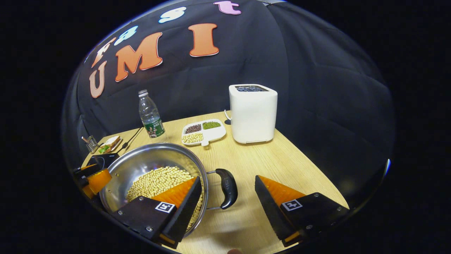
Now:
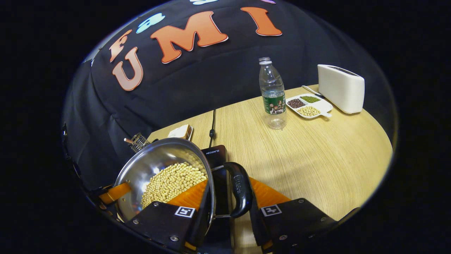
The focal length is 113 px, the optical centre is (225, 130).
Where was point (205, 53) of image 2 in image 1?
[143, 76]
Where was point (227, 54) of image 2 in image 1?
[159, 77]
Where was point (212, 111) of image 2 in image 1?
[140, 127]
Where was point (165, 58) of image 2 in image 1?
[117, 77]
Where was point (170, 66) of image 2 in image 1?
[119, 84]
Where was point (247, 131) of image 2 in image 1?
hidden
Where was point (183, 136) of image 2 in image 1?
[110, 143]
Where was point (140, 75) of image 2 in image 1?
[102, 87]
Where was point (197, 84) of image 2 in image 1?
[134, 103]
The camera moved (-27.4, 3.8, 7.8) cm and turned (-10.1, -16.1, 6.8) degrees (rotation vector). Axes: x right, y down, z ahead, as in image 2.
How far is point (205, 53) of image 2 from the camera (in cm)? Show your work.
Match in image 1: (143, 76)
Lens distortion: too large to triangulate
Estimated depth ~ 41.1 cm
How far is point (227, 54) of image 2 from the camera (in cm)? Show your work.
Match in image 1: (159, 77)
Lens distortion: too large to triangulate
Estimated depth ~ 42.3 cm
